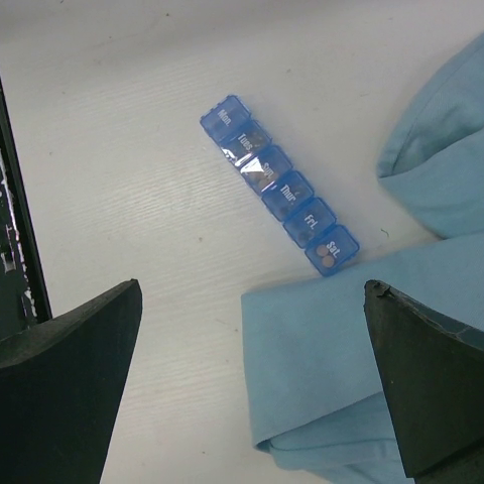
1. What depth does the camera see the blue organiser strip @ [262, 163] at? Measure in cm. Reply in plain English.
33 cm, roughly.
